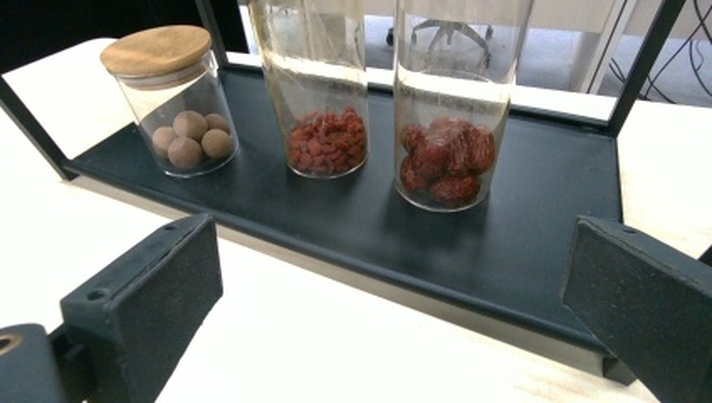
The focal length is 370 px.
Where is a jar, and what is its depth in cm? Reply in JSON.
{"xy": [158, 62], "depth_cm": 21.5}
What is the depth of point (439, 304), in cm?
19.5
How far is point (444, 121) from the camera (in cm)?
19.2
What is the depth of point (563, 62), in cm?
180.7
